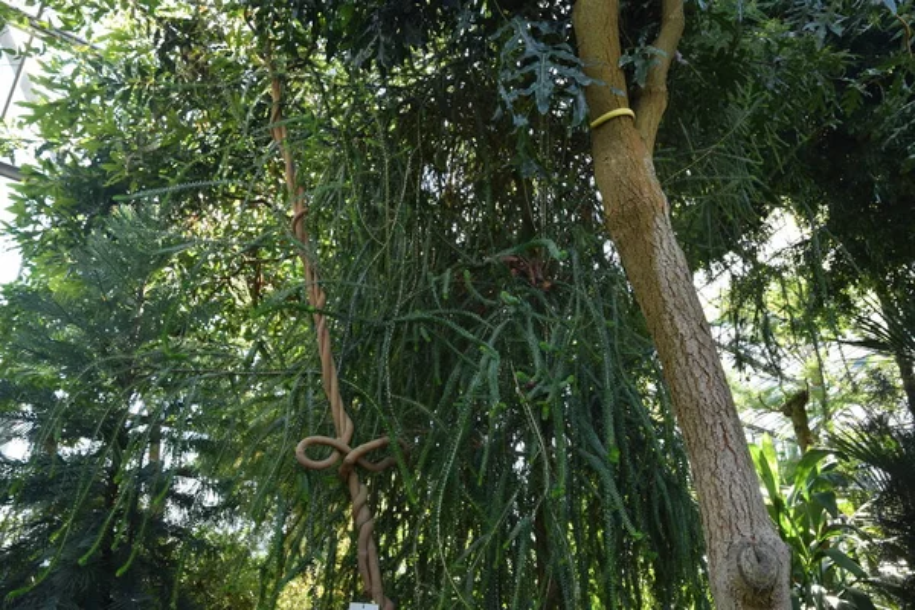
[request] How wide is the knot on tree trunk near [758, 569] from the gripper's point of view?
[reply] Approximately 0.10 meters.
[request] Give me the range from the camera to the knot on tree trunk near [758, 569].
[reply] Roughly 2.48 meters from the viewpoint.
